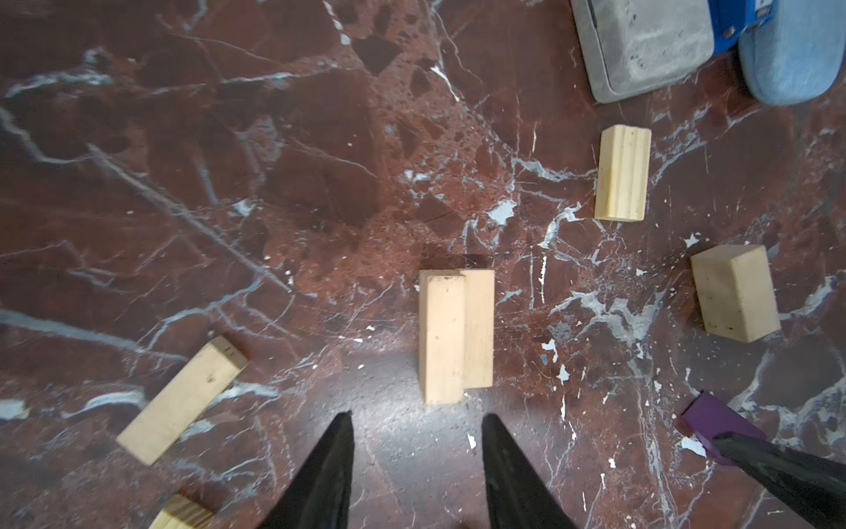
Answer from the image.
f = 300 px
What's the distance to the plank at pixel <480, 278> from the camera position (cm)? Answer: about 19.9 cm
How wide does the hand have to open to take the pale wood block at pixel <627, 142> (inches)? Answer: about 1.3 in
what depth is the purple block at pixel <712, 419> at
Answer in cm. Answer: about 23.3 cm
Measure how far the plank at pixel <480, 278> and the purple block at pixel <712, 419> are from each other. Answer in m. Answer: about 0.220 m
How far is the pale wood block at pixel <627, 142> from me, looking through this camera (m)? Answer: about 0.208 m
